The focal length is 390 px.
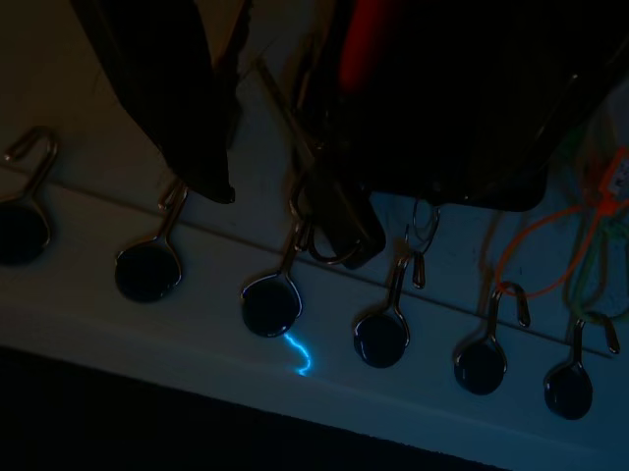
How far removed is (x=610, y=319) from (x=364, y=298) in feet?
0.329

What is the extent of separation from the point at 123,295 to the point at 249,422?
57 millimetres

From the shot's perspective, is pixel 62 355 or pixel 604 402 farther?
pixel 604 402

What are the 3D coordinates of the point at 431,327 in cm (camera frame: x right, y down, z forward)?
(4.1, 3.0, 13.8)

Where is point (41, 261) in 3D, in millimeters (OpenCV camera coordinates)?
(-83, 6, 116)

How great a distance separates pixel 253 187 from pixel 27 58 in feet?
0.254

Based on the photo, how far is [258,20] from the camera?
0.421 feet

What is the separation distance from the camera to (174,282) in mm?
121

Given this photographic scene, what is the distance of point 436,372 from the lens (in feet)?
0.452

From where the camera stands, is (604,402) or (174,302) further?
(604,402)

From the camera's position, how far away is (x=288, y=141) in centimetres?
13.0

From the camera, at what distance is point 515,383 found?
0.143 meters

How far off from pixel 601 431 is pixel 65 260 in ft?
0.660

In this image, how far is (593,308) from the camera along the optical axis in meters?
0.150

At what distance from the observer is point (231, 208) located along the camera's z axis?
0.127m

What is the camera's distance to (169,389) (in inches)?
4.84

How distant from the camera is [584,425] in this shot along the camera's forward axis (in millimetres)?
148

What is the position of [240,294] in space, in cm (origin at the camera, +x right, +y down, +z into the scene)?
(-2.4, 1.7, 12.6)

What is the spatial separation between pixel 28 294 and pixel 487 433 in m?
0.161

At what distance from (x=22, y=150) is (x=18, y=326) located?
0.173 feet

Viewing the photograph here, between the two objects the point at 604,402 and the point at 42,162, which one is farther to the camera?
the point at 604,402
